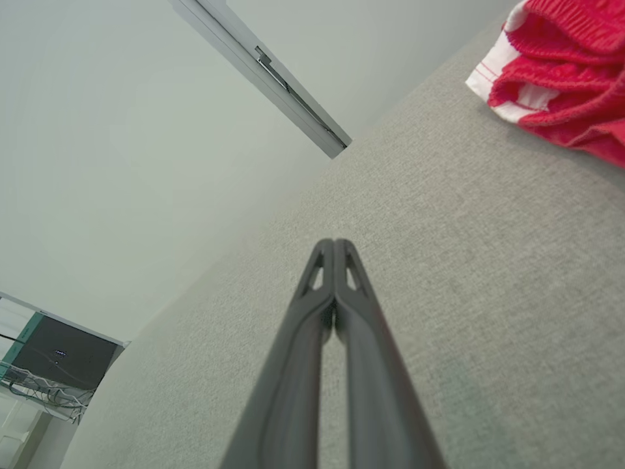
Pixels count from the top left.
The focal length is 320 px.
pixel column 594, row 93 depth from viewpoint ... 13.3cm.
deeper of pixel column 392, row 284 and pixel column 471, row 106 ... Pixel column 471, row 106.
Euclidean distance pixel column 39, row 346 to pixel column 392, row 284 ... 202.0cm.
pixel column 389, row 36-pixel column 39, row 346 closer to camera ... Pixel column 389, row 36.
nearer the camera, pixel column 280, row 187 or pixel column 607, row 255 ... Pixel column 607, row 255.
